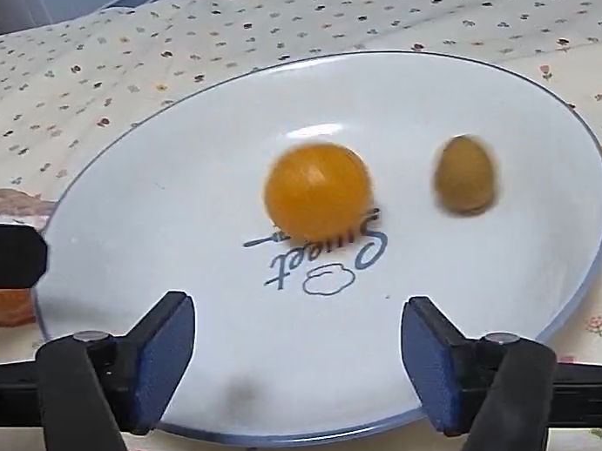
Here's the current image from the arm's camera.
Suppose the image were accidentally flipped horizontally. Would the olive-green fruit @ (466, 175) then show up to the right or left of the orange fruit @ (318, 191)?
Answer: left
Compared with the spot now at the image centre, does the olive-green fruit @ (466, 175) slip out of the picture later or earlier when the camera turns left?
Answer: earlier
